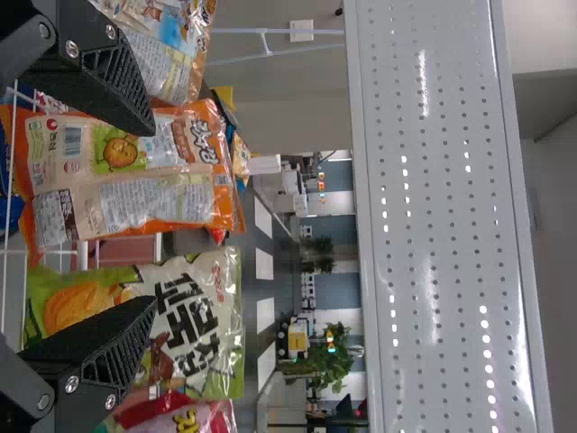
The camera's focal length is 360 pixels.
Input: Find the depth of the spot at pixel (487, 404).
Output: 37.9 centimeters
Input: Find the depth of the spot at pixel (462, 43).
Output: 42.6 centimeters
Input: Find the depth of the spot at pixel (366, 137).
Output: 42.3 centimeters
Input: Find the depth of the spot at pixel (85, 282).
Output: 36.9 centimeters
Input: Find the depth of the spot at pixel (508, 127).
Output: 41.0 centimeters
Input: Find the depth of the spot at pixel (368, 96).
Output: 42.8 centimeters
